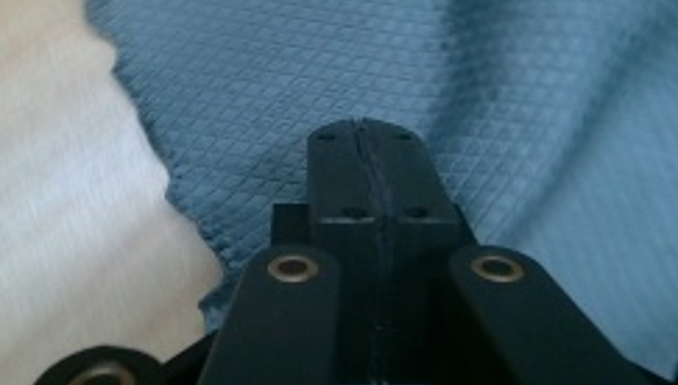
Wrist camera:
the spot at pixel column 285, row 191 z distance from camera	9.5 cm
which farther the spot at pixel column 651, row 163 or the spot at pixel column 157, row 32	the spot at pixel column 157, row 32
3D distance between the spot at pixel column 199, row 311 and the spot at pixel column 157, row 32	5.6 cm
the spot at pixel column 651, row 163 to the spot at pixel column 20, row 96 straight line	11.5 cm
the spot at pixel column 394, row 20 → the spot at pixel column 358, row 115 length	1.8 cm
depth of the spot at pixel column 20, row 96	11.6 cm
